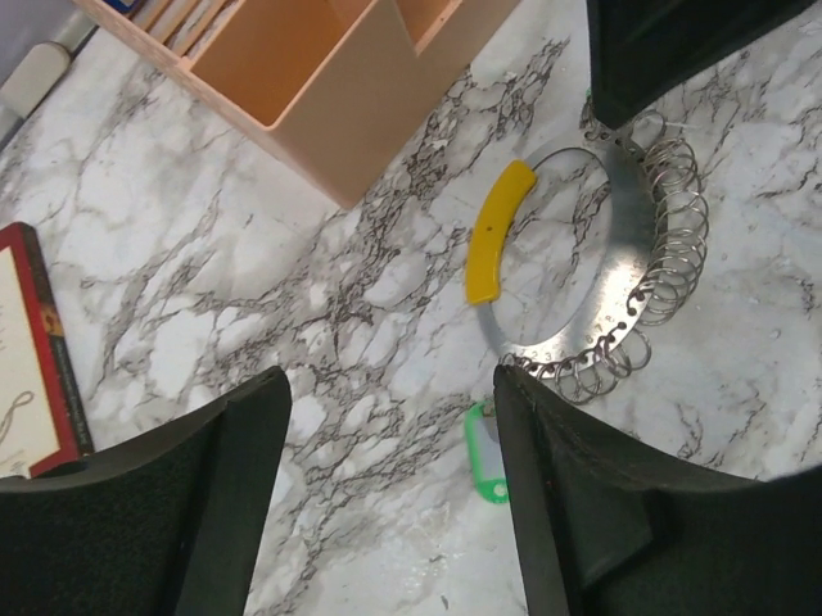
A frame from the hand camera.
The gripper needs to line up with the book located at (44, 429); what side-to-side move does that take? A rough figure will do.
left 22 cm
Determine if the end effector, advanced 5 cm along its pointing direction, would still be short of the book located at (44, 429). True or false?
true
